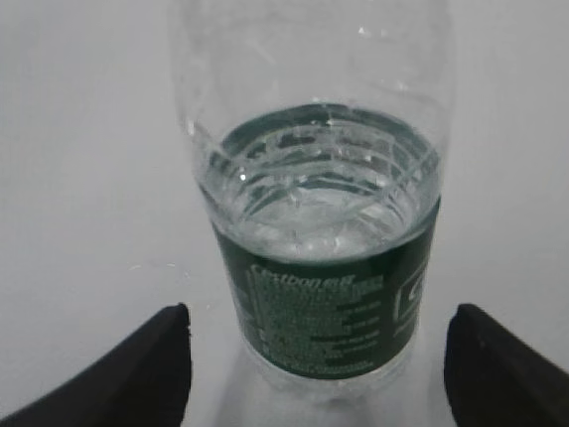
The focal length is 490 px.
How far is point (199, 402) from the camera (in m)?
0.17
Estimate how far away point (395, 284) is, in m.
0.11
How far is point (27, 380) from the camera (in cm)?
17.3
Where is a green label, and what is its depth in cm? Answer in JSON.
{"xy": [323, 322], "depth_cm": 11.7}
